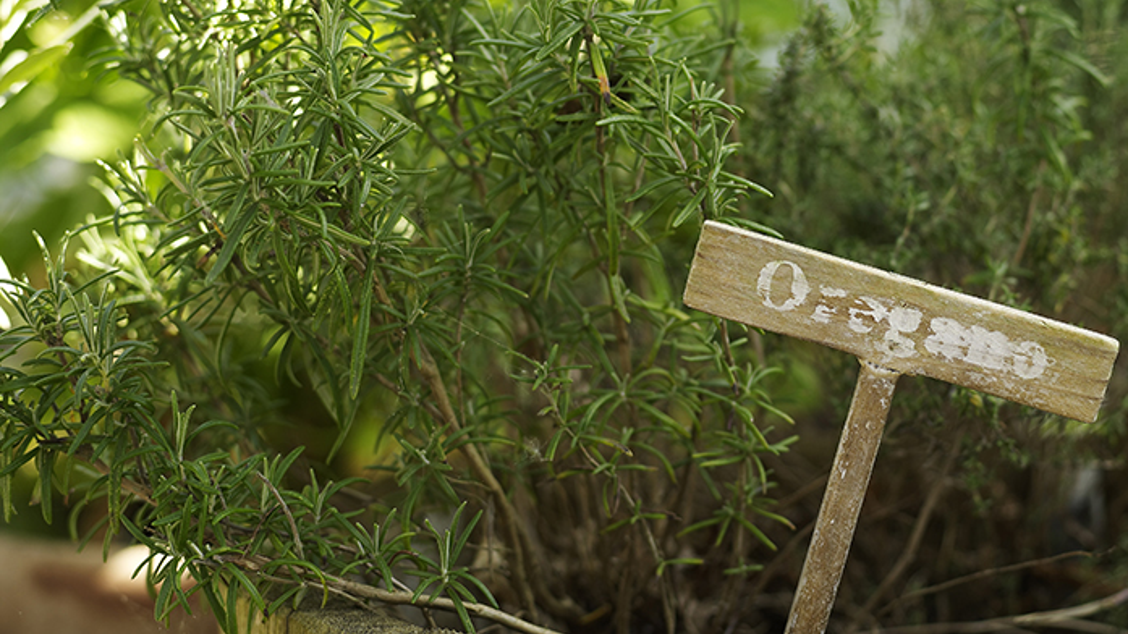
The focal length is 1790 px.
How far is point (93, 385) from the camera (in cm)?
54.8
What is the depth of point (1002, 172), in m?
0.663
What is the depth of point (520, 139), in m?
0.572
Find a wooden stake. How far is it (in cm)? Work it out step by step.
Position in the image: (886, 355)
Edge pixels: (685, 300), (1099, 397)
Size in the image = √((1099 - 685)² + (397 - 300)²) = 425 px
Real size ≈ 12.7 cm
Depth = focal length · real size / size in the image = 1790 · 12.7 / 425 = 53.5 cm
